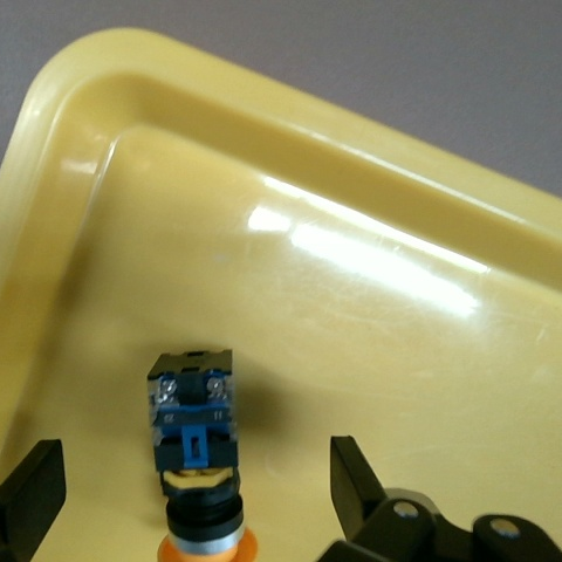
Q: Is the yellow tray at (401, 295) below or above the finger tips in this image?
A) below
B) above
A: B
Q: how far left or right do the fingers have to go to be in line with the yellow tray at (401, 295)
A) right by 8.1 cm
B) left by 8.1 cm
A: A
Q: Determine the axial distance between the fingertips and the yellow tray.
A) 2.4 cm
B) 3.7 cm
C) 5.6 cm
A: A
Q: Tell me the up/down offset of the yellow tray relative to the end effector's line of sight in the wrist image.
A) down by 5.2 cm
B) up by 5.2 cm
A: B
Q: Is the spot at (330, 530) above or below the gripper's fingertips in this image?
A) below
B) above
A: A
